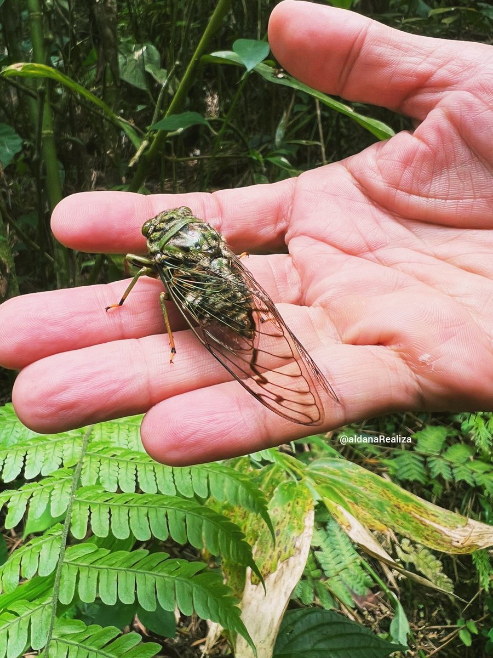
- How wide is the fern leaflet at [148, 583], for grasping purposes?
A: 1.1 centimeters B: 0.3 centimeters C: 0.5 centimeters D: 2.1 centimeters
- D
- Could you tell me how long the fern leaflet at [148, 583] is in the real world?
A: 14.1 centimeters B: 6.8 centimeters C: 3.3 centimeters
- B
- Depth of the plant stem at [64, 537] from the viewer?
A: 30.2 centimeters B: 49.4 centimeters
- A
